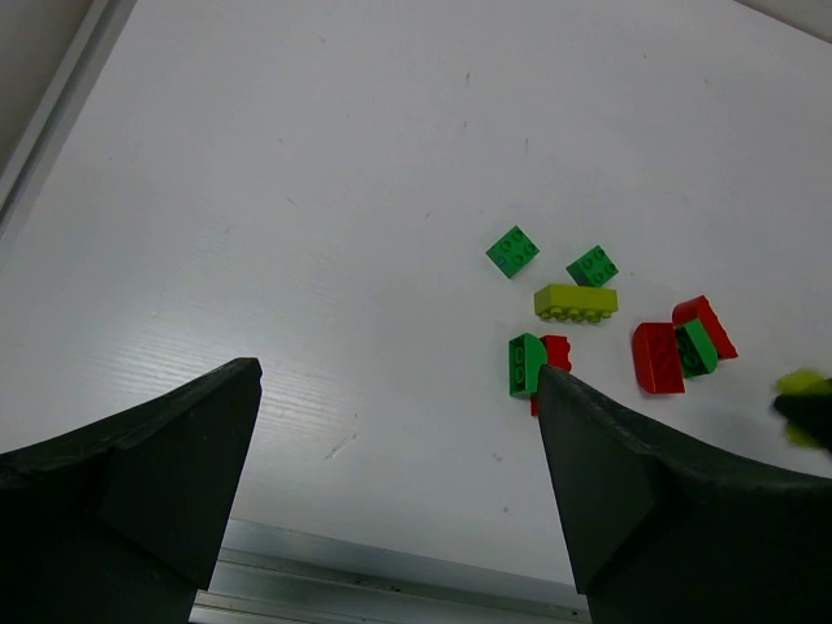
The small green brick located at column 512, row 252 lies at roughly 43.7 cm from the camera.
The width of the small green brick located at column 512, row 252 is 3.6 cm.
